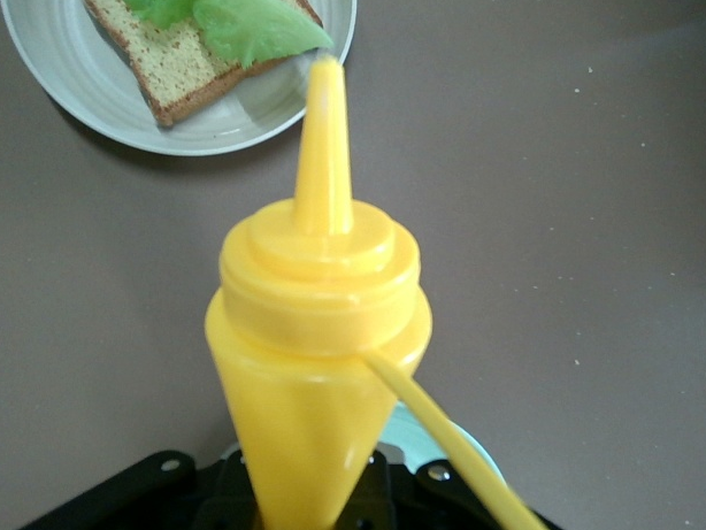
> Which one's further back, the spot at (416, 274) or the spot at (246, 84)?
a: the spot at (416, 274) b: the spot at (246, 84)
b
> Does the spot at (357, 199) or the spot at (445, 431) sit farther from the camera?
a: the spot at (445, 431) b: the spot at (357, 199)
b
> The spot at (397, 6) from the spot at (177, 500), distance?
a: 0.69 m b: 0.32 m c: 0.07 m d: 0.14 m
b
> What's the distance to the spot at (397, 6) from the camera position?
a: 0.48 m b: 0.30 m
b
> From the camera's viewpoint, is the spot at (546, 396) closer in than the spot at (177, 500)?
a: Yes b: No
b
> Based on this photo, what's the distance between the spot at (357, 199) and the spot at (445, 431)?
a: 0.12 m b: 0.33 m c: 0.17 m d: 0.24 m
d
